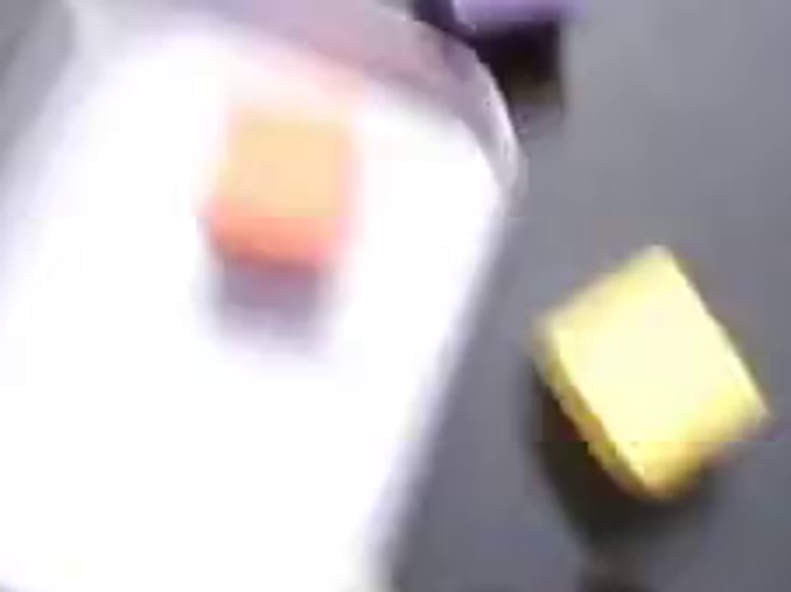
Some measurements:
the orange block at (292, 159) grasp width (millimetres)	23
